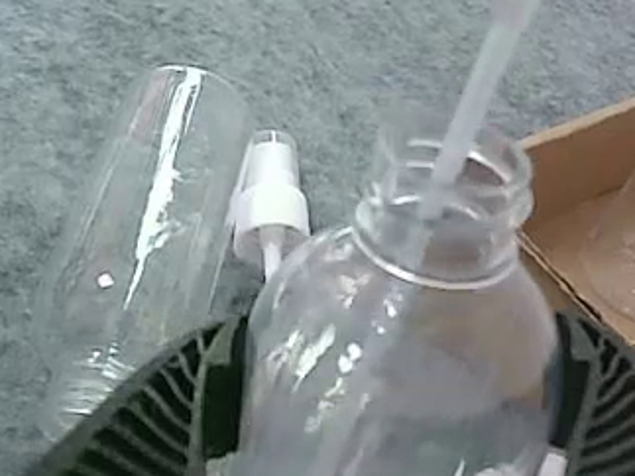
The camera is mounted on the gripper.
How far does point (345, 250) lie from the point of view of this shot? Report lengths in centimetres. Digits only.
11.8

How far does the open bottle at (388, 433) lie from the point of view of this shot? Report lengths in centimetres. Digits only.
11.6

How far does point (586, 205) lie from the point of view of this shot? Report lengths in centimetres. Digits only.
34.6

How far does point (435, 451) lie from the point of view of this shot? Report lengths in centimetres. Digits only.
11.7

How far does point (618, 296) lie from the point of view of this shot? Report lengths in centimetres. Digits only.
31.1

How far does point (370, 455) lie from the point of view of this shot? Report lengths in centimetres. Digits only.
11.8

